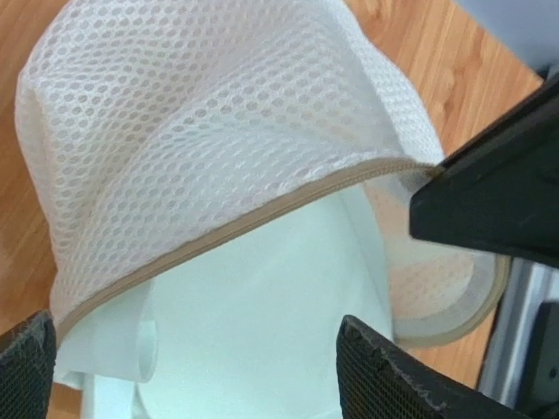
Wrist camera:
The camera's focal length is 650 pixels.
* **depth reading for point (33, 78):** 23 cm.
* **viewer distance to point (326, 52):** 20 cm.
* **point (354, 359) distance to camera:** 13 cm.
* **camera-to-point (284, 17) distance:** 22 cm.
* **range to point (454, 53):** 46 cm.
